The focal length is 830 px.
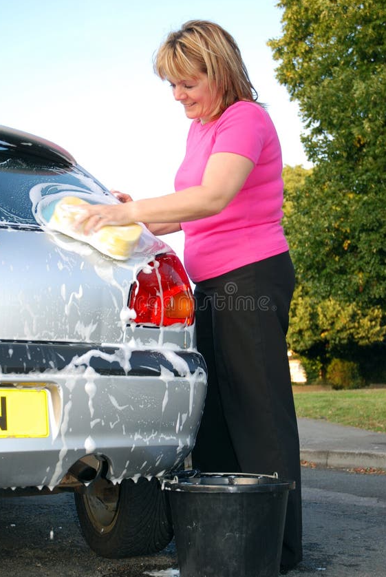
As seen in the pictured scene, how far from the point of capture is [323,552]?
3.62 m

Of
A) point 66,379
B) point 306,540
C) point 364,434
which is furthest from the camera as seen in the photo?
point 364,434

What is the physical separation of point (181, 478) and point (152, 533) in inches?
18.2

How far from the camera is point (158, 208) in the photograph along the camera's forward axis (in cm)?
294

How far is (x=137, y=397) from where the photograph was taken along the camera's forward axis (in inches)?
107

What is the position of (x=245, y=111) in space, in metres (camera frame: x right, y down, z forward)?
(0.20, -0.66, 3.12)

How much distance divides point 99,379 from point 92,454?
24 cm

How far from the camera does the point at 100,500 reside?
3.44m

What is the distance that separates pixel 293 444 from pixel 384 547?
0.94 meters

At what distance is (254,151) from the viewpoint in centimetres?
306

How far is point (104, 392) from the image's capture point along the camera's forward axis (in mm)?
2655

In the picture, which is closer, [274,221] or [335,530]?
[274,221]

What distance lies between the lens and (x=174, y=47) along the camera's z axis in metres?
3.18

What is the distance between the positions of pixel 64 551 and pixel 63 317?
1.34m

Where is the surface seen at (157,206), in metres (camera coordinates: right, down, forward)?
(-0.12, -0.29, 2.94)

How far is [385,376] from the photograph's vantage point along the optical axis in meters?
37.5

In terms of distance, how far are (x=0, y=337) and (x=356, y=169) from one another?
602 inches

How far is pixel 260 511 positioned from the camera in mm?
2728

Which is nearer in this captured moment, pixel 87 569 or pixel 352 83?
pixel 87 569

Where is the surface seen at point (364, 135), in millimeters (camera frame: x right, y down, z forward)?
(3338, -2983, 16226)

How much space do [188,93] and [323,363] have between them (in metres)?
34.9

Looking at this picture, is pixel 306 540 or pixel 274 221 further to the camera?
pixel 306 540

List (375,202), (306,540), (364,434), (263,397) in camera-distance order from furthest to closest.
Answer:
1. (375,202)
2. (364,434)
3. (306,540)
4. (263,397)
